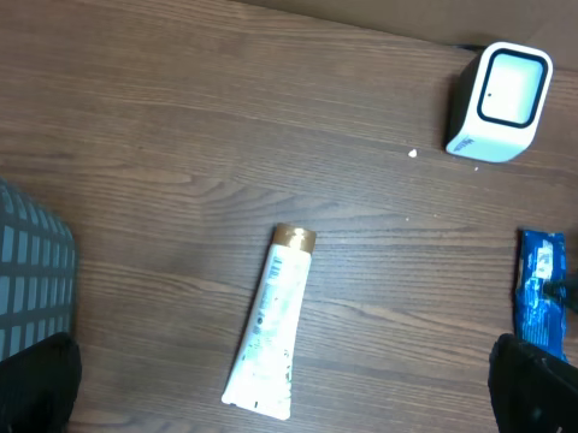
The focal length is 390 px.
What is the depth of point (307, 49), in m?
0.530
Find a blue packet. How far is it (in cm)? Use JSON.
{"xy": [537, 312], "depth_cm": 47.1}
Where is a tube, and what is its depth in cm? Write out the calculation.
Location: (257, 391)
Edges: (254, 410), (308, 231)
Size in pixels = √((308 - 254)² + (410 - 231)²) = 187 px
True size ≈ 20.9 cm
Distance from the camera = focal length × true size / size in pixels = 390 × 20.9 / 187 = 43.6 cm
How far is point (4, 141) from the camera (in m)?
0.477
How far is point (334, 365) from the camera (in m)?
0.464
